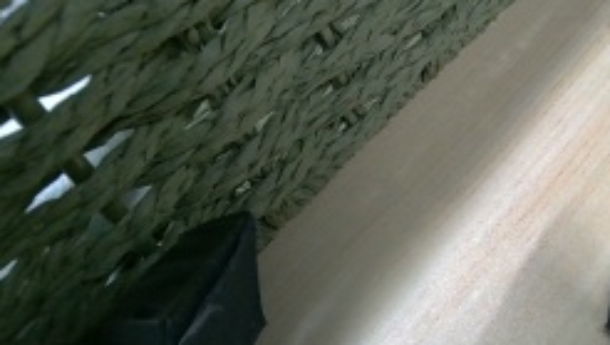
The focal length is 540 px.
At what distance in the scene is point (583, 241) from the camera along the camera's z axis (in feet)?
0.345

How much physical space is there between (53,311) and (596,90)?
0.407ft

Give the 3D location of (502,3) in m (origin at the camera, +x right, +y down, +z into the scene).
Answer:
(0.053, -0.046, 0.143)

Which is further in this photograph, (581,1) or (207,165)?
(581,1)

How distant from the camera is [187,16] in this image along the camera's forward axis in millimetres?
72

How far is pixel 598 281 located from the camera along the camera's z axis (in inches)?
3.93

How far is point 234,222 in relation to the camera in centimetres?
8.6

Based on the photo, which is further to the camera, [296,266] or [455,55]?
[455,55]

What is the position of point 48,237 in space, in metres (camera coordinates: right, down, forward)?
(-0.033, 0.009, 0.075)

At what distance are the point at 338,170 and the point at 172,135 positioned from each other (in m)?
0.048

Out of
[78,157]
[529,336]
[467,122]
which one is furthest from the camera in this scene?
[467,122]

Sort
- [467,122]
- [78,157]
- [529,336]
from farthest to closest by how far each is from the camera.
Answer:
[467,122] → [529,336] → [78,157]

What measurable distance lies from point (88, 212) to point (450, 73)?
0.093 meters

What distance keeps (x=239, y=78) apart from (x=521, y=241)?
0.215 feet

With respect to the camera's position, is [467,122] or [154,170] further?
[467,122]

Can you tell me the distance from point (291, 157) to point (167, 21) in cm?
3.6

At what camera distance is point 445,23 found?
124 millimetres

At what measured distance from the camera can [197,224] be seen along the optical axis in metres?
0.085

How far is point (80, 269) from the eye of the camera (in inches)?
2.83

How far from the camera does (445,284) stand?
104mm

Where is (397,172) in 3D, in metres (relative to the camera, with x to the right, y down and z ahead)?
(0.021, 0.000, 0.120)

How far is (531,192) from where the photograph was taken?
0.113 meters
